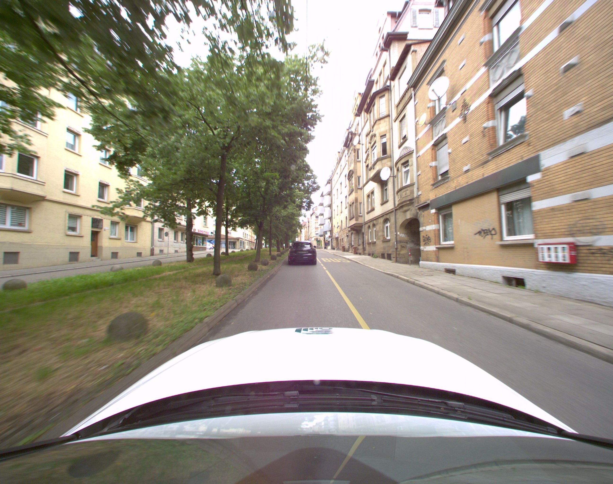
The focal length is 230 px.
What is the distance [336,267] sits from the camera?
45.7 feet

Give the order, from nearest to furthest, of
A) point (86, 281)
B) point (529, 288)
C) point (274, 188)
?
1. point (529, 288)
2. point (86, 281)
3. point (274, 188)

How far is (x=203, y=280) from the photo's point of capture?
8028mm

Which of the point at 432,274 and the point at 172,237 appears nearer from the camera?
the point at 432,274

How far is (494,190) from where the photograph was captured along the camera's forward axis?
8111 mm

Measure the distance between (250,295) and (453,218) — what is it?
9.40m

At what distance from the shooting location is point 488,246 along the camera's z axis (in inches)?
334

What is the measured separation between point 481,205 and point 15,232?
2591 cm

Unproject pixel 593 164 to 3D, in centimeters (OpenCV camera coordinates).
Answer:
(643, -172, 521)

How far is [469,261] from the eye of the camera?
9410 millimetres

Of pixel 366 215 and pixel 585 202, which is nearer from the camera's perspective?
pixel 585 202

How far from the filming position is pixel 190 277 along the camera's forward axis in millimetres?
8578

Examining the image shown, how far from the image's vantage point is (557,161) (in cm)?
599

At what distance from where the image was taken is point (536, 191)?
6502mm

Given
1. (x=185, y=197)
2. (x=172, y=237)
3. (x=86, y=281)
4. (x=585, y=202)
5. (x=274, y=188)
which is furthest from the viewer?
(x=172, y=237)

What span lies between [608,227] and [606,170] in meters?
1.23

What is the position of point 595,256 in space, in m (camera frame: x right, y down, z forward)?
(6.47, 0.36, 5.20)

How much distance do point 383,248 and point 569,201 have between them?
1376 cm

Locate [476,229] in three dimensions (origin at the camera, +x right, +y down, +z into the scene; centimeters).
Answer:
(651, -44, 899)

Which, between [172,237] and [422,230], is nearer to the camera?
[422,230]

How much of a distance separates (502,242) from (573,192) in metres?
2.44

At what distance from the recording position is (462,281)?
8.13 metres

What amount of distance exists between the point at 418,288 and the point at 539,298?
2.95 meters
